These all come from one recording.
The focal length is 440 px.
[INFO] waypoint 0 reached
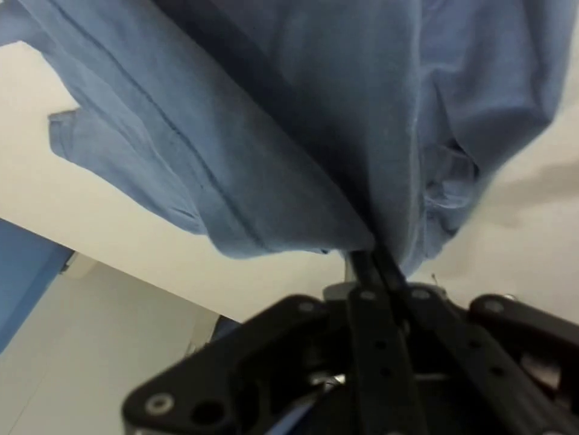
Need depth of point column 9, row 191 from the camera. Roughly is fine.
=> 25 in
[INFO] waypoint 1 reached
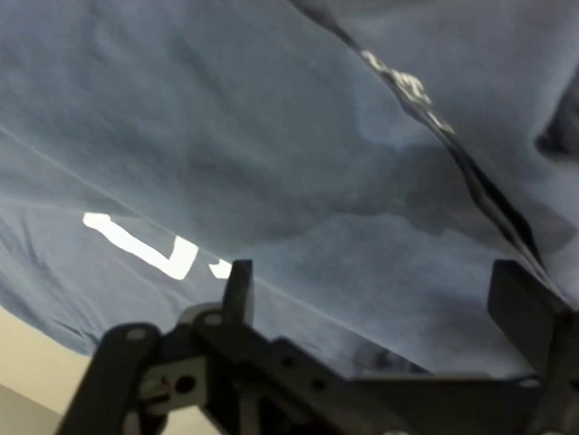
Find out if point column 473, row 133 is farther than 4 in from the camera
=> yes
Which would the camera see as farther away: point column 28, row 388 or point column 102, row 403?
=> point column 28, row 388
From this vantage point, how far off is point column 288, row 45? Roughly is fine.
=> 7 in
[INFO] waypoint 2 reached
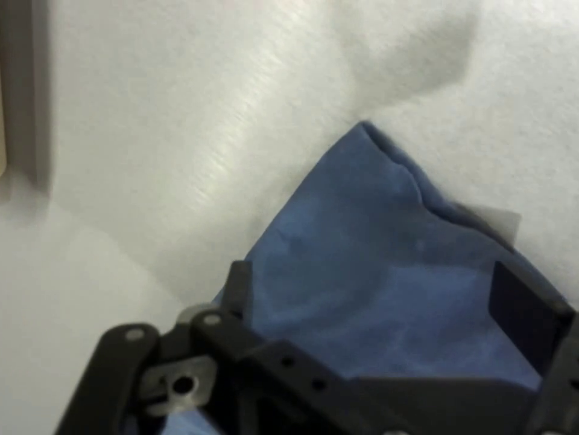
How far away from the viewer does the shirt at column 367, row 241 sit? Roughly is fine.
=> 9 in
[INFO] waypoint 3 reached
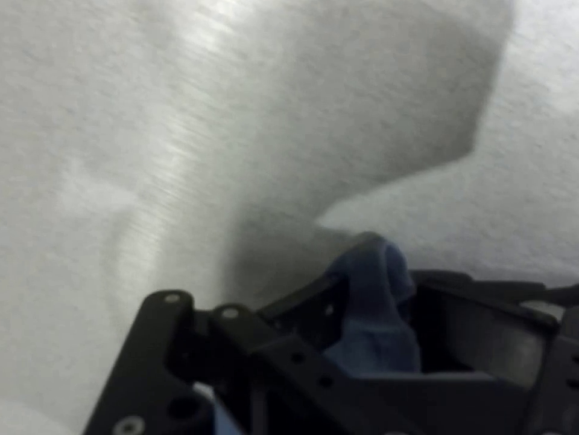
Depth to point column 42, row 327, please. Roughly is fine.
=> 8 in
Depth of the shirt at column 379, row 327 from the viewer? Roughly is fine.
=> 5 in
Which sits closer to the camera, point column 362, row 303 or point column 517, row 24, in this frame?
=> point column 517, row 24
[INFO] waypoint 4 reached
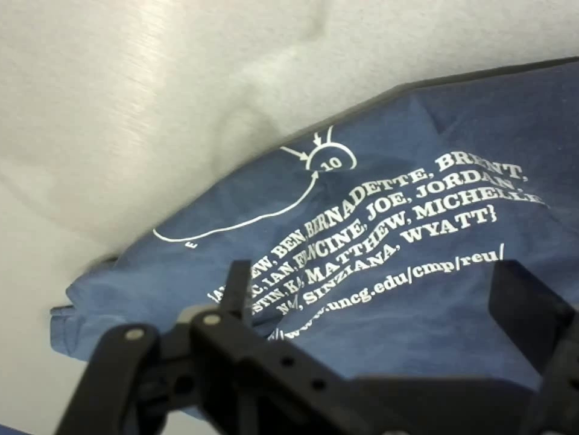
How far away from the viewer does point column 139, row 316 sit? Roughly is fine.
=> 15 in
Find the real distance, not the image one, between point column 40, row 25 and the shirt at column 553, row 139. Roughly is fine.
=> 11 in
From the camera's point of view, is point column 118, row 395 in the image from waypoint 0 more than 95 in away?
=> no
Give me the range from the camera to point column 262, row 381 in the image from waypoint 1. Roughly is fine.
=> 4 in
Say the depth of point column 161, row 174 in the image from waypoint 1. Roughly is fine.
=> 9 in
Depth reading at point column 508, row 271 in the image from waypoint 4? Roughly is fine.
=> 6 in
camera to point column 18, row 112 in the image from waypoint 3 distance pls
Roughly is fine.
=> 6 in
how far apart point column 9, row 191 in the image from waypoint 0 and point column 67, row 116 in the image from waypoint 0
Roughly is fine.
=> 10 in
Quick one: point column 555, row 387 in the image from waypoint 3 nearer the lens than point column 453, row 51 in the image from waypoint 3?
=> yes
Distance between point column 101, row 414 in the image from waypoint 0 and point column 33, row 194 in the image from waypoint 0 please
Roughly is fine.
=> 43 in
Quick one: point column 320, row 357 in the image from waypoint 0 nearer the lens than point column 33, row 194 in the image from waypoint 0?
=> yes
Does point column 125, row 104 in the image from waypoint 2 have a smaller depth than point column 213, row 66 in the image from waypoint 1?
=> no
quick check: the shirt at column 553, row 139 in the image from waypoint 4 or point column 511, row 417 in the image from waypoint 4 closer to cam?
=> point column 511, row 417 in the image from waypoint 4
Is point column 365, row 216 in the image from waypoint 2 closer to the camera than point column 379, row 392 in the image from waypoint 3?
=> no
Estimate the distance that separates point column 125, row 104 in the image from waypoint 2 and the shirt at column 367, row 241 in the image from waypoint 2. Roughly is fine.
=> 6 in
